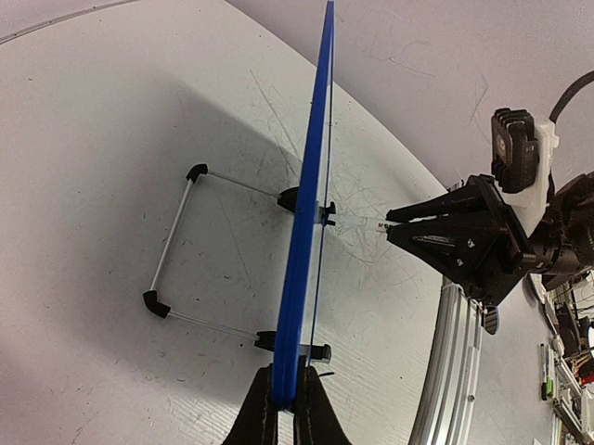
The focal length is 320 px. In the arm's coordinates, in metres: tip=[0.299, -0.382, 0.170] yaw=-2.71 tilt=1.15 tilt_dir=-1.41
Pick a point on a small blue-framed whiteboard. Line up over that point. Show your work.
Small blue-framed whiteboard: at (302, 277)
Where the gripper would land: (182, 392)
Offset right in the image ≈ -0.014 m (measured parallel to the ground, though from here the point appears right of the landing spot)
Offset up in the image ≈ 0.021 m
Image right, in the arm's axes = (cos(yaw), sin(yaw)) = (cos(-2.71), sin(-2.71)) = (-0.908, -0.418)
Image up, in the arm's axes = (-sin(yaw), cos(yaw)) = (0.418, -0.908)
Move = offset right · image right + offset up · image up = -0.014 · (-0.908, -0.418) + 0.021 · (0.418, -0.908) = (0.021, -0.013) m
Target = tip + move = (0.299, -0.382) + (0.021, -0.013) = (0.320, -0.395) m
Length of the move = √(0.021² + (-0.013)²) = 0.025 m
Already lined up (within 0.02 m)? 0.025 ≥ 0.02, so no
